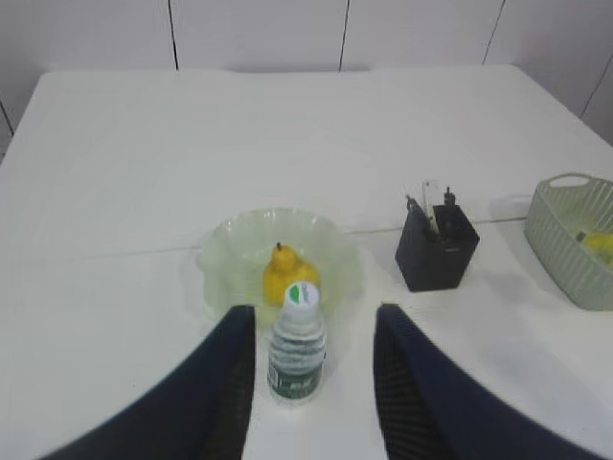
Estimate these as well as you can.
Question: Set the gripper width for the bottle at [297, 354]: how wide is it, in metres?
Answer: 0.054 m

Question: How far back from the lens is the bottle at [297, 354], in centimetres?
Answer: 45.6 cm

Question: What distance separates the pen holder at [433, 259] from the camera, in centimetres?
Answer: 62.1 cm

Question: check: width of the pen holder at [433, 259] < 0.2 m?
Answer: yes

